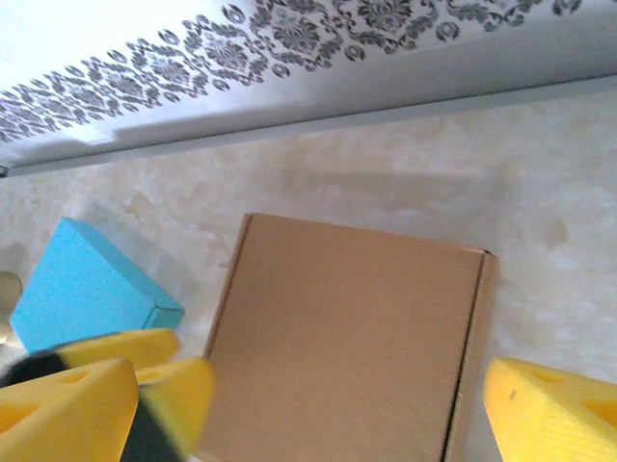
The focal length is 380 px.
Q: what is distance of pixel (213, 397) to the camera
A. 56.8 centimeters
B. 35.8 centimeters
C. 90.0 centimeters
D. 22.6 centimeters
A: D
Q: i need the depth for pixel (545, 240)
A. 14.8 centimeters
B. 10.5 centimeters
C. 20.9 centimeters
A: C
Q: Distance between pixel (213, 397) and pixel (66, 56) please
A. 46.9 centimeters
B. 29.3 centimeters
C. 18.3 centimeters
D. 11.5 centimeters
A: B
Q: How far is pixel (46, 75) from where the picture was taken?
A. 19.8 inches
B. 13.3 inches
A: B
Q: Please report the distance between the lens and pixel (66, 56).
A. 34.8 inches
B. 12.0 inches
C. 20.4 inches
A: B
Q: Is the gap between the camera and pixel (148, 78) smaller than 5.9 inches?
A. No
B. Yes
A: A
